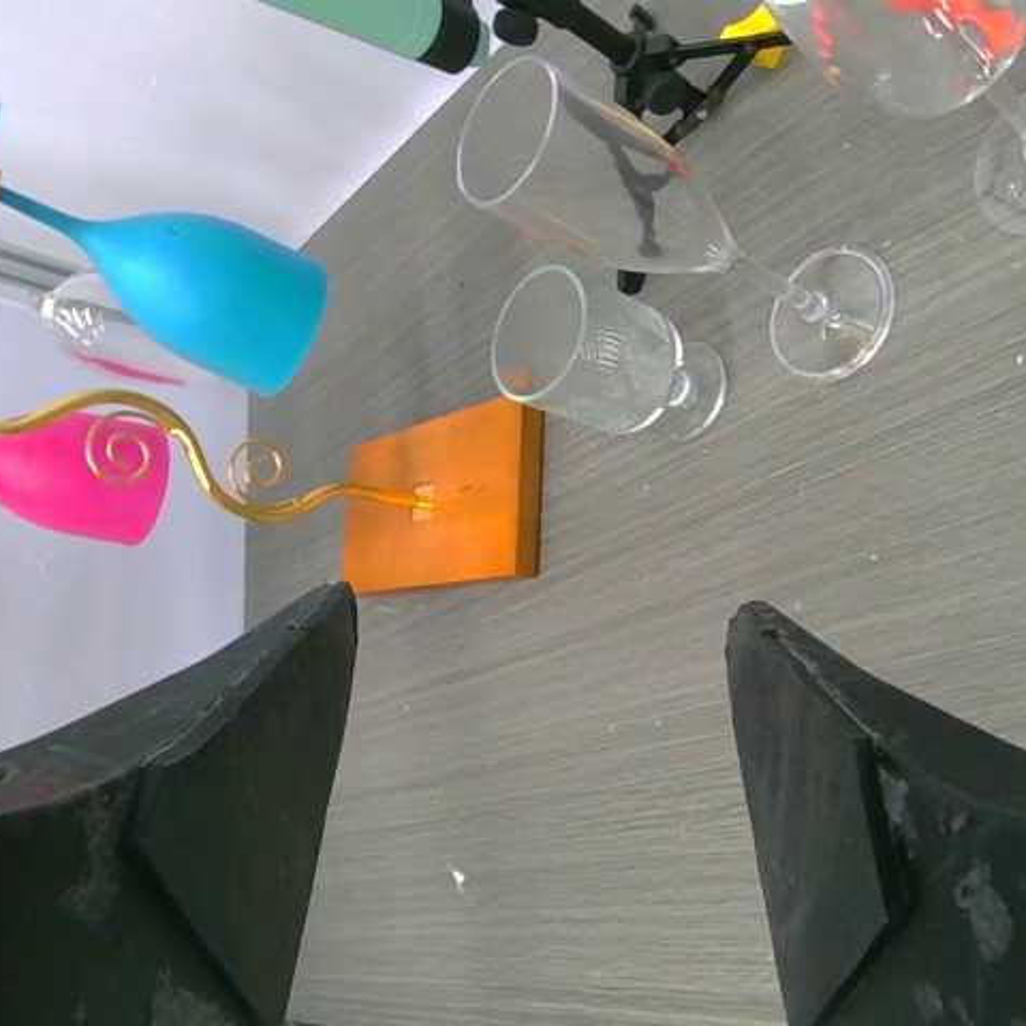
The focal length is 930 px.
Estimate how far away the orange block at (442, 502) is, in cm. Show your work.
Real span ≈ 11.9 cm
Edges: (442, 417), (442, 584)
Span in pixels = 584 - 417 = 167 px
Depth = focal length · real span / span in pixels = 930 · 11.9 / 167 = 66.3 cm
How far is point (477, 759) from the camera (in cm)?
60.0
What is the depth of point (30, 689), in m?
0.819
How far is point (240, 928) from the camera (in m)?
0.098
